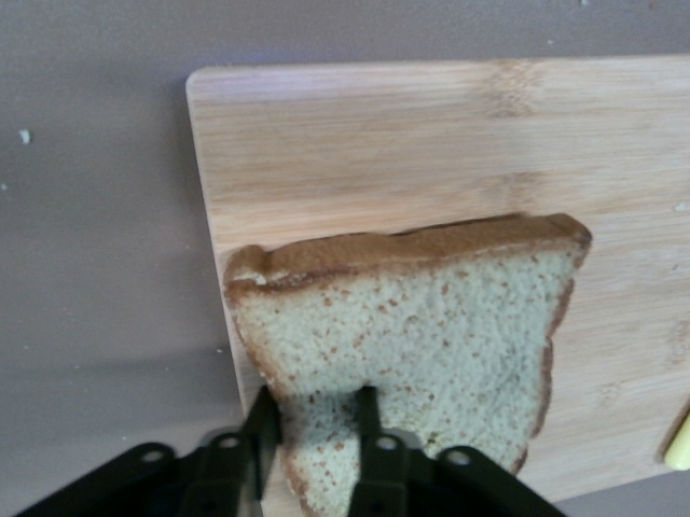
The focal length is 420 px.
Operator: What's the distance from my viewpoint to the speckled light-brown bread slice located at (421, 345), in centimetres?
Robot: 14.1 centimetres
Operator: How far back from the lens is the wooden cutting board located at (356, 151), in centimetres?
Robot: 12.8 centimetres
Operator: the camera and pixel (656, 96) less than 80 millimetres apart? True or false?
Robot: false
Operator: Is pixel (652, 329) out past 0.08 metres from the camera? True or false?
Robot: true
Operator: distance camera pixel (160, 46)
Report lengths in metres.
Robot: 0.117 metres
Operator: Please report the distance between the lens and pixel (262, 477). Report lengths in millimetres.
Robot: 131 millimetres
